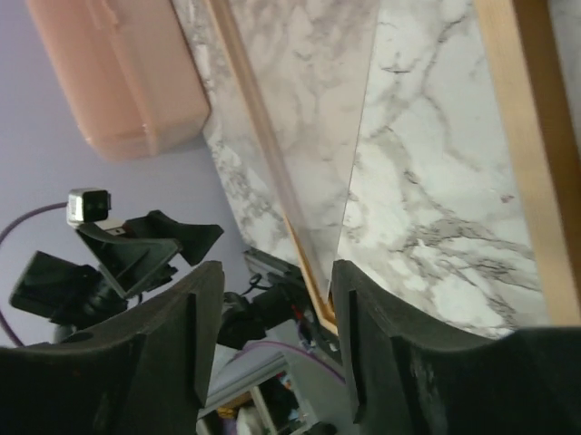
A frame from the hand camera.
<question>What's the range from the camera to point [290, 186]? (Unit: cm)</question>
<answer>44.4 cm</answer>
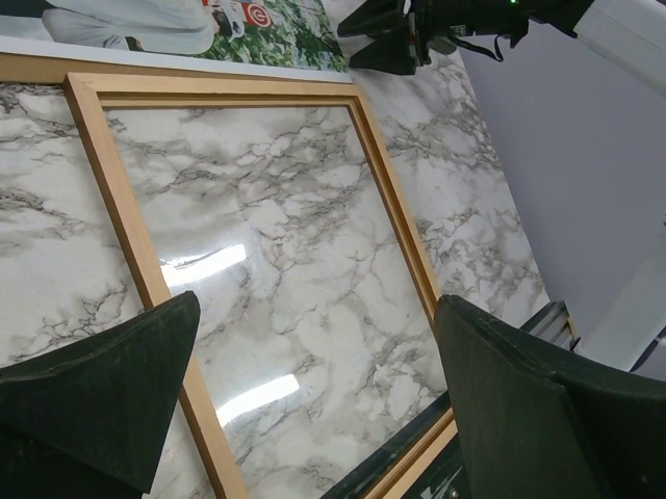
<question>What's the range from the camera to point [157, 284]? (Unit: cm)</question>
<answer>29.7 cm</answer>
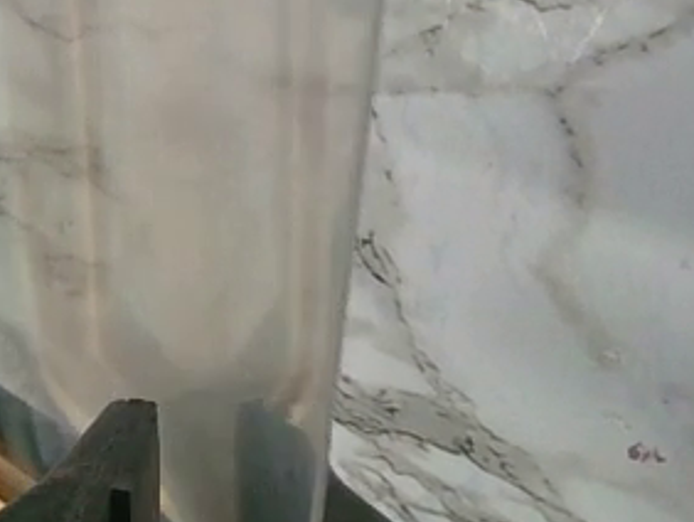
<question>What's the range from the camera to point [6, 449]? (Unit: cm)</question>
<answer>35.9 cm</answer>
